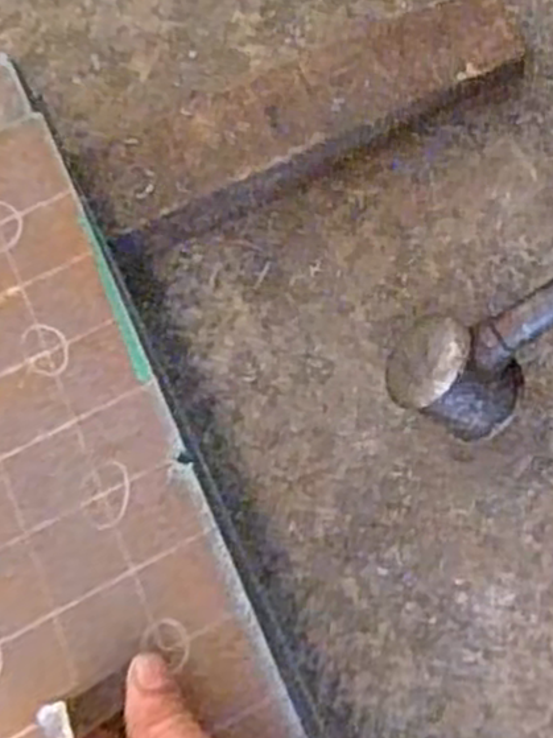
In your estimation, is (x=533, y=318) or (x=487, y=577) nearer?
(x=533, y=318)

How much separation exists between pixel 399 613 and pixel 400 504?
5.6cm

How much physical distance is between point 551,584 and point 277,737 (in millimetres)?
195

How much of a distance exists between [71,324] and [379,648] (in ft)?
0.799

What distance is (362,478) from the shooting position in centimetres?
55.6

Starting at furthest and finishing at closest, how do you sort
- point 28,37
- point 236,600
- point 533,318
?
point 28,37 > point 533,318 > point 236,600

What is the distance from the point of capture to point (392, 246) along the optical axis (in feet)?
1.901

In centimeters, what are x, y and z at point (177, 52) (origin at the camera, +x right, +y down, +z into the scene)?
(-6.9, -21.6, 62.0)

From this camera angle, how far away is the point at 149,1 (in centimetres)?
63.0

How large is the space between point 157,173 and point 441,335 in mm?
194

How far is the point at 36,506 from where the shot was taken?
1.450 ft

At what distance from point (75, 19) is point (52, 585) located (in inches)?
15.32

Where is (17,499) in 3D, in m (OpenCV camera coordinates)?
(-0.110, 0.052, 0.444)

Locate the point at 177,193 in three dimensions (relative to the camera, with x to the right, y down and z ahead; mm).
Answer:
(-58, -104, 548)

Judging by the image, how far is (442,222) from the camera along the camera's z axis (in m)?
0.578

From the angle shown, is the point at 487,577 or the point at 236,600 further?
the point at 487,577

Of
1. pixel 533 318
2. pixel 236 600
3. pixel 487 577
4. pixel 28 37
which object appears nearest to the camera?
pixel 236 600

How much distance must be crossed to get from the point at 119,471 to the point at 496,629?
0.764 feet

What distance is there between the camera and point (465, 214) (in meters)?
0.578

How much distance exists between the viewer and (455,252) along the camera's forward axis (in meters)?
0.575

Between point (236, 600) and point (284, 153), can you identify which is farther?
point (284, 153)

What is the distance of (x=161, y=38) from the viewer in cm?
62.4

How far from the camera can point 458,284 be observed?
0.571m
